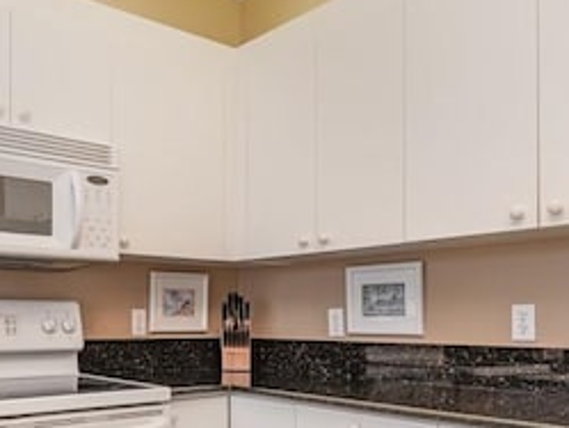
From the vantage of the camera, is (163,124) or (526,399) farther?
(163,124)

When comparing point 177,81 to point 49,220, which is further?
point 177,81

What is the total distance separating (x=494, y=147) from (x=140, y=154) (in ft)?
3.75

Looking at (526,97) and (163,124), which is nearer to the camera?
(526,97)

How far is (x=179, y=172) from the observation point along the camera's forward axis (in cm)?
244

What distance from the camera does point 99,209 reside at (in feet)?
6.59

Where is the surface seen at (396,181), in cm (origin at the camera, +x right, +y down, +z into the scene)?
(32, -9, 213)

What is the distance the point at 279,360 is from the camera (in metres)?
2.73

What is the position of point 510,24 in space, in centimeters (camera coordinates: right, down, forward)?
(57, -49, 196)

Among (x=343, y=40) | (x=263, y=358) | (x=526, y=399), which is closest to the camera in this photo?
(x=526, y=399)

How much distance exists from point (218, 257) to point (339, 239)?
1.70ft

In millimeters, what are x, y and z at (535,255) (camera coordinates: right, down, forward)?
(727, 142, 2144)

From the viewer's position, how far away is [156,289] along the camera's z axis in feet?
8.54

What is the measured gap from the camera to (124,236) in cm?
221

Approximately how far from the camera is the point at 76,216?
190cm

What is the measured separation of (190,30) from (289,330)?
55.3 inches

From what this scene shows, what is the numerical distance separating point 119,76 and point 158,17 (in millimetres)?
639

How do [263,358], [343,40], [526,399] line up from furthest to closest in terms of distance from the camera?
[263,358] → [343,40] → [526,399]

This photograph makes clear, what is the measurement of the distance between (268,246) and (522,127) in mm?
929

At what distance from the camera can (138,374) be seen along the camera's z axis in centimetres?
245

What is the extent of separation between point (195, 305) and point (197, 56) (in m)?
1.02

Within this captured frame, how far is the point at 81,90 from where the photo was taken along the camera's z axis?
2149 millimetres

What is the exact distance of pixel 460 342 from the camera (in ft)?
7.37
